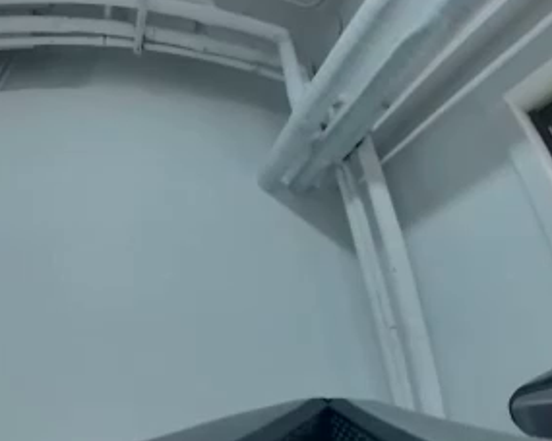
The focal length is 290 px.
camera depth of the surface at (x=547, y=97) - 0.8 metres
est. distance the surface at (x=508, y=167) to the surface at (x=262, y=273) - 1.1 metres
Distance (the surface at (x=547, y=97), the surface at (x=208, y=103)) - 1.8 metres
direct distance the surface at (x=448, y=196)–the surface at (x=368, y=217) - 0.4 metres
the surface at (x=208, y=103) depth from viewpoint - 1.8 metres
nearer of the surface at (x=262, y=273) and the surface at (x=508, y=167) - The surface at (x=508, y=167)
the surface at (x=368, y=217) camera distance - 1.3 metres
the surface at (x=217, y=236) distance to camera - 1.4 metres
